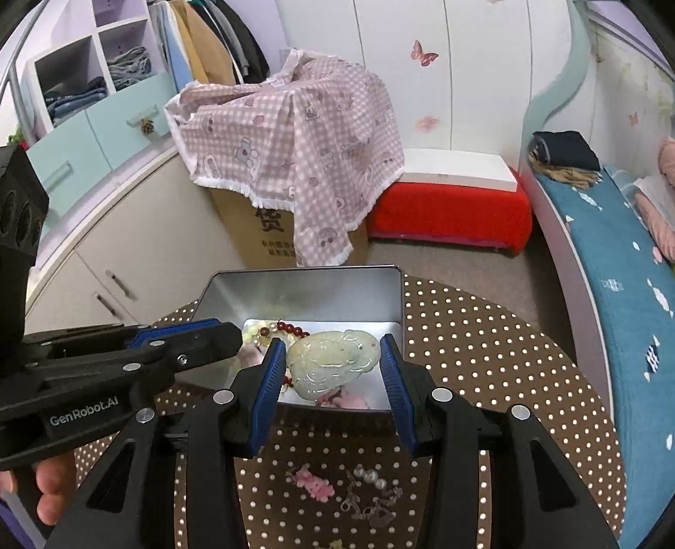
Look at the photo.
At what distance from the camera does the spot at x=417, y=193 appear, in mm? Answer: The spot at x=417, y=193 sits about 1049 mm away.
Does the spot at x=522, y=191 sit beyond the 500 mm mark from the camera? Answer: Yes.
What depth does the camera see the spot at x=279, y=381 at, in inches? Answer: Depth: 4.0 in.
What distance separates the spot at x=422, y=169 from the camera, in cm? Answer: Roughly 105.0 cm.
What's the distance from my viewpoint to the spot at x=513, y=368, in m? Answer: Looks like 0.167 m.
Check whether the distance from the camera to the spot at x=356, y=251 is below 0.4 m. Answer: No.
